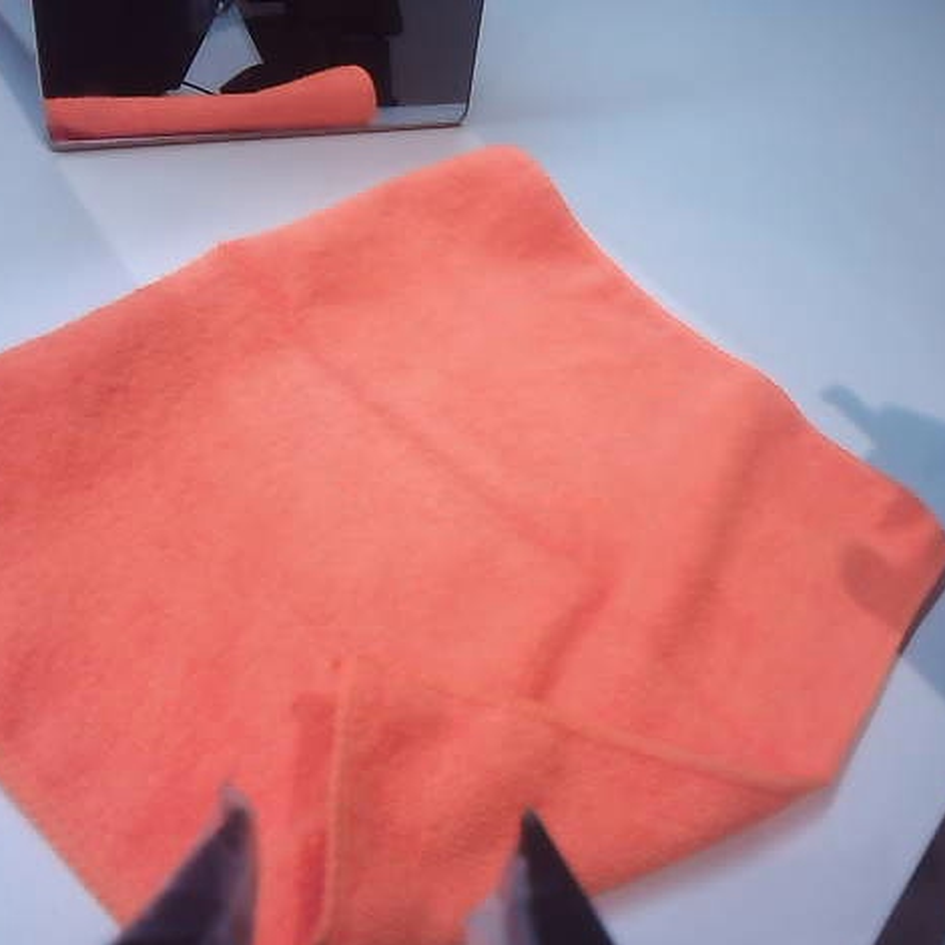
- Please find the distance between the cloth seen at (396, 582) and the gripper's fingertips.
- 171 millimetres
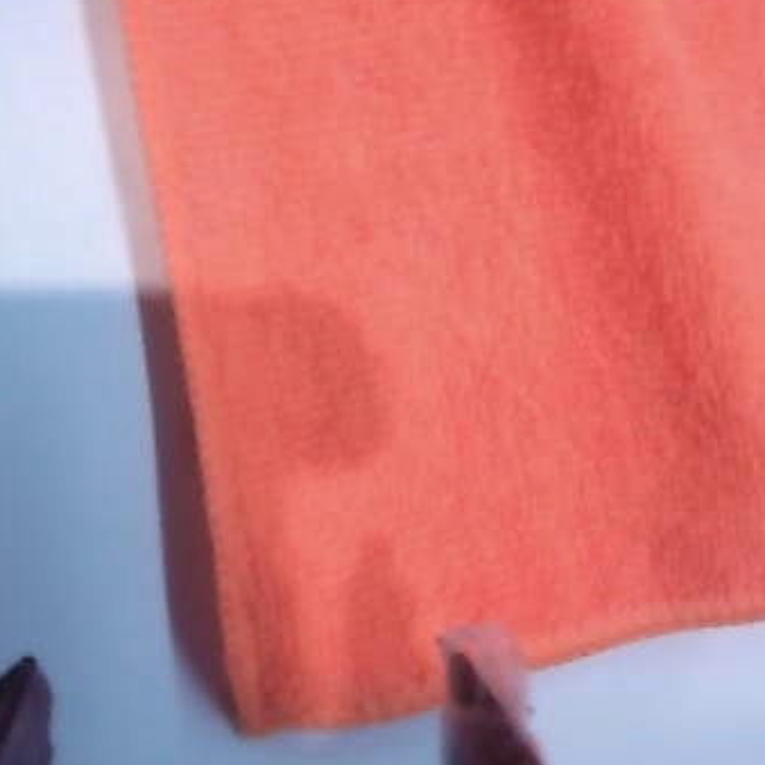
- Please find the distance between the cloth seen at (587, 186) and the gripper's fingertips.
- 101 millimetres
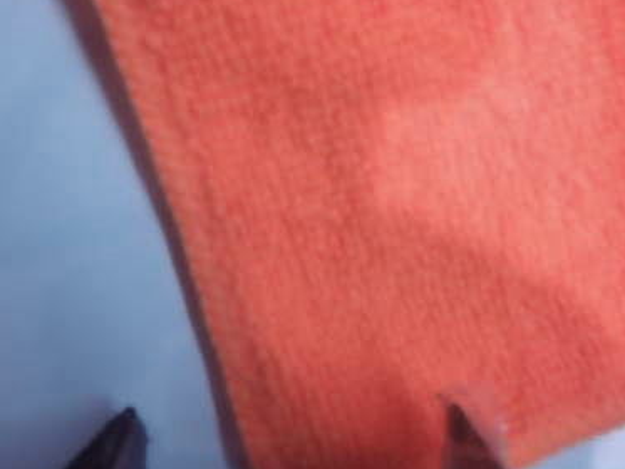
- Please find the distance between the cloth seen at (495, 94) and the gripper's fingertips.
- 50 millimetres
